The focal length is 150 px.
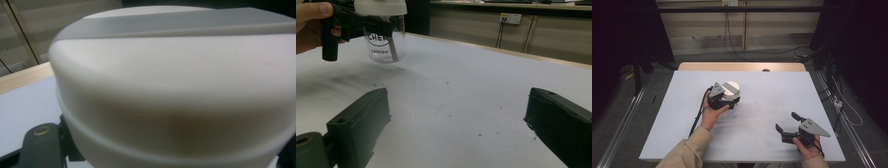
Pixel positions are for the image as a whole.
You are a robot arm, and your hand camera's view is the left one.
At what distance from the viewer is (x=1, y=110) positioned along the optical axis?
0.684 feet

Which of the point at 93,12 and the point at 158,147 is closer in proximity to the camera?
the point at 158,147

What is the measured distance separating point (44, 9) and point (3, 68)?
1.663 ft

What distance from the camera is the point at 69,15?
125.2 cm

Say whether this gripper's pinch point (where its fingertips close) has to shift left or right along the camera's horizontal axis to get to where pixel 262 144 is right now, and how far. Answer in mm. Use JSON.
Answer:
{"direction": "right", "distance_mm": 29}

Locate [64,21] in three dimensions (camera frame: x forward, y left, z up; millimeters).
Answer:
(1246, 692, 519)

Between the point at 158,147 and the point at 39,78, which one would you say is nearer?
the point at 158,147

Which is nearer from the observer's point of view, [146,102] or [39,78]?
[146,102]

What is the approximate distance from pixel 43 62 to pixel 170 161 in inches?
59.21

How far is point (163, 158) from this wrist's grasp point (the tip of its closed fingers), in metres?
0.067

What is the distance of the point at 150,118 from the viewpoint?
4.7cm

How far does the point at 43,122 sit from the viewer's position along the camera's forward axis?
195 mm

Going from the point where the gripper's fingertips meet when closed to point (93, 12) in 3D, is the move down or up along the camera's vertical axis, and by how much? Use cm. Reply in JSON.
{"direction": "up", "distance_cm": 66.8}

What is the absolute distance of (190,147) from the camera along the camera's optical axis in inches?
1.86

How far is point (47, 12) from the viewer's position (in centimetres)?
113.7

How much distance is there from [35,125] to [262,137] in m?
0.232

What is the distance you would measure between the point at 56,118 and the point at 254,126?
220 millimetres

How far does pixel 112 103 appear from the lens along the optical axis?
0.162ft

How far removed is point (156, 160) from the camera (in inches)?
1.92

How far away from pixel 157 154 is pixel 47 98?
0.780 ft

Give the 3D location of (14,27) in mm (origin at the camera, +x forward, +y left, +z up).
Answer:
(1026, 912, 389)

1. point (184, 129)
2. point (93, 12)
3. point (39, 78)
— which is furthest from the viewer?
point (93, 12)

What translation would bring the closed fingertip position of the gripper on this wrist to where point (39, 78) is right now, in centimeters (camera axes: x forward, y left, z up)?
(19.0, 22.9, 1.8)

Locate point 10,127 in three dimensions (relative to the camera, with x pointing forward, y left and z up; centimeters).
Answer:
(18.8, 17.2, -5.3)

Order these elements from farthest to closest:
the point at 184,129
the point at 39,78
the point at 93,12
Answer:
1. the point at 93,12
2. the point at 39,78
3. the point at 184,129

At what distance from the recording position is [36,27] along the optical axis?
3.685 ft

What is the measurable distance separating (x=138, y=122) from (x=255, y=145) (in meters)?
0.040
